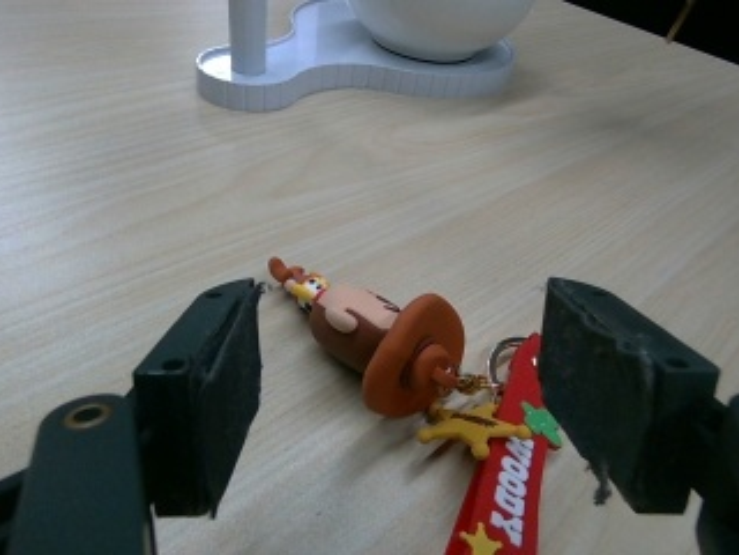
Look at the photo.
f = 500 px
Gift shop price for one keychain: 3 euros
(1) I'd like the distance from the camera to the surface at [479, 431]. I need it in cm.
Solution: 13.3 centimetres.
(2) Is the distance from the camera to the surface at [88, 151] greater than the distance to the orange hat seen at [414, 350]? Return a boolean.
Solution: True
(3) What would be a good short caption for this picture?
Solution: Toy cowboy keychain between gripper jaws
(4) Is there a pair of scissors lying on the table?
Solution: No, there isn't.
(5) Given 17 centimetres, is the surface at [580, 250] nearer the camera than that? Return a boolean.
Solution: False
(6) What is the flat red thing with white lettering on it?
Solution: It's the strap of a keychain.
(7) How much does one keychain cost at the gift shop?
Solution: One keychain costs 3 euros.
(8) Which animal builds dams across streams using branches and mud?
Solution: The beaver
